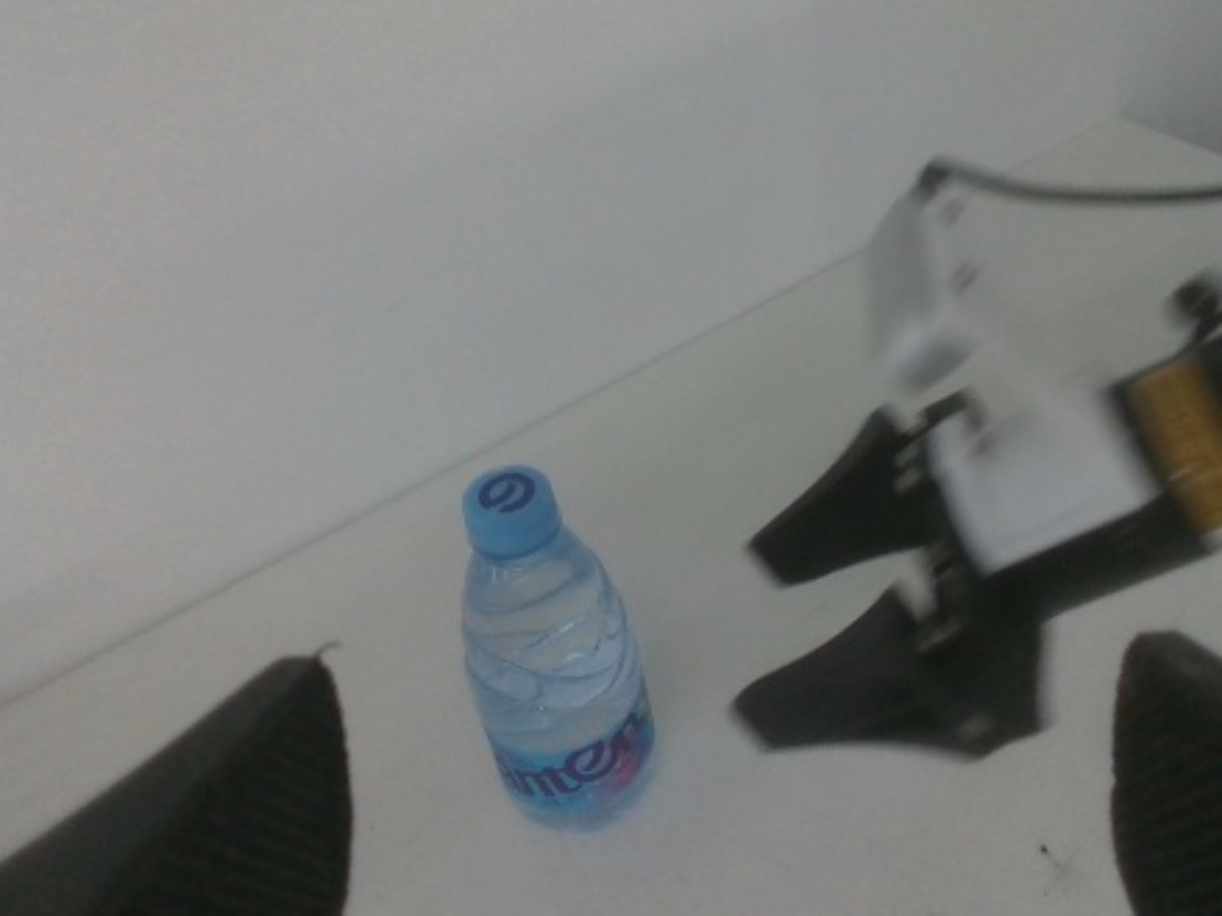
The breadth of the bottle at (555, 669) is about 5.9 cm.
The z-distance from the camera to the bottle at (555, 669) is 44.8 cm.
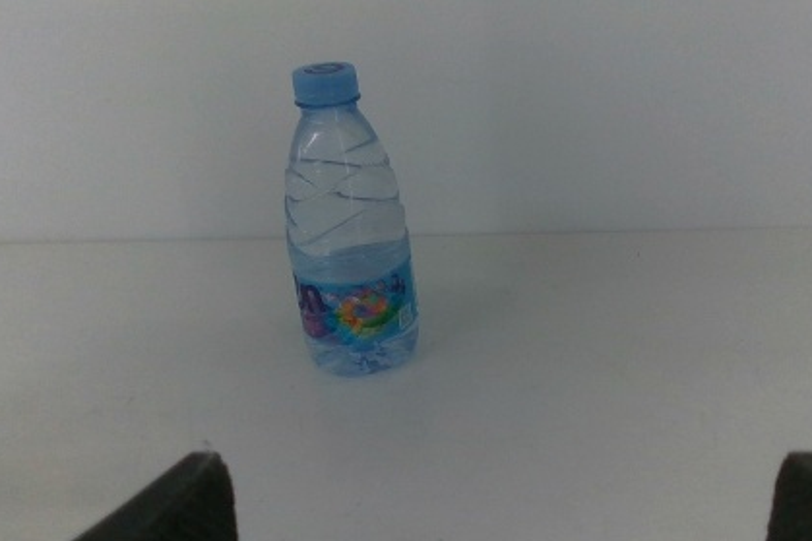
The z-distance from the camera to the bottle at (349, 253) is 45.2 cm.
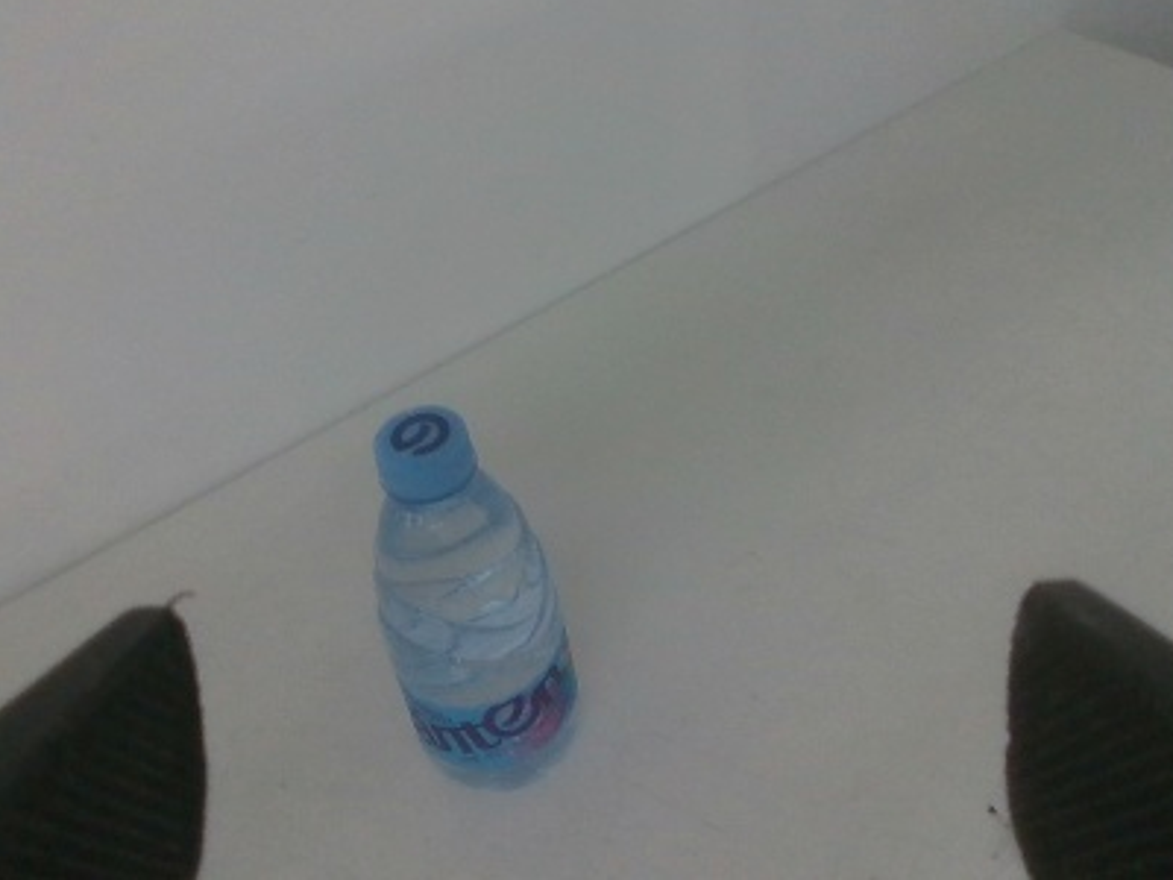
The z-distance from the camera to the bottle at (473, 620) is 44.7 cm.
